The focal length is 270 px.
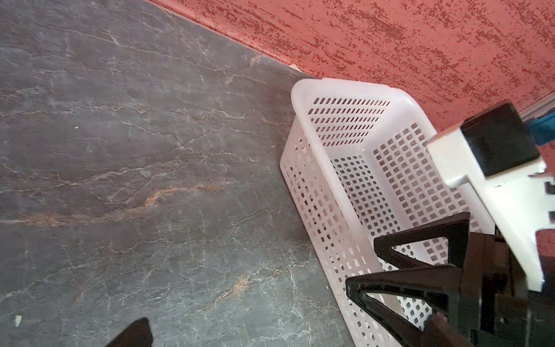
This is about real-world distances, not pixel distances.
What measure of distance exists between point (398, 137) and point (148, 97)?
0.366 m

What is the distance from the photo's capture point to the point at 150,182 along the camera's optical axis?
271 mm

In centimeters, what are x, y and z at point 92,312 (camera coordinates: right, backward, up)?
(-13.5, -20.5, -9.5)

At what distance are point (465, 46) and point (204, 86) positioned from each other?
0.497m

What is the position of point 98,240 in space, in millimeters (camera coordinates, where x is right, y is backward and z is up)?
(-145, -228, -51)

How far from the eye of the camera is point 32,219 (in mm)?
214

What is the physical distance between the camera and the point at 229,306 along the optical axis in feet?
0.830

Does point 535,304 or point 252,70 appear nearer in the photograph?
point 535,304

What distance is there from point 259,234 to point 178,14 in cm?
32.6

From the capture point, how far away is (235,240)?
0.941ft

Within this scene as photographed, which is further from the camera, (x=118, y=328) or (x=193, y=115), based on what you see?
(x=193, y=115)

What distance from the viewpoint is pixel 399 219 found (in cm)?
45.3

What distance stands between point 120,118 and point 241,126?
0.452 ft

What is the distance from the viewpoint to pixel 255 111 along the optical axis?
0.393m

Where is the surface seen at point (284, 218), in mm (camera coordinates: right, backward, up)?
(10, -332, -51)

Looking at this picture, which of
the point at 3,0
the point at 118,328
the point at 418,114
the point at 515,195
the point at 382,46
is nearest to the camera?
the point at 515,195

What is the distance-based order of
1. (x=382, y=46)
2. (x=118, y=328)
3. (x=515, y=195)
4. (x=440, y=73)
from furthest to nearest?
(x=440, y=73)
(x=382, y=46)
(x=118, y=328)
(x=515, y=195)

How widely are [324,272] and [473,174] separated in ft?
0.687

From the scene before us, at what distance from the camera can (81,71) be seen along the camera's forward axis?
28.9cm

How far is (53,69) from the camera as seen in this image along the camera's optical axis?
0.276 metres

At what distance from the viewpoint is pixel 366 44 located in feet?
1.642

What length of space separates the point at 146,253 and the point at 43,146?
122 millimetres

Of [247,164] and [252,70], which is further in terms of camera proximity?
[252,70]
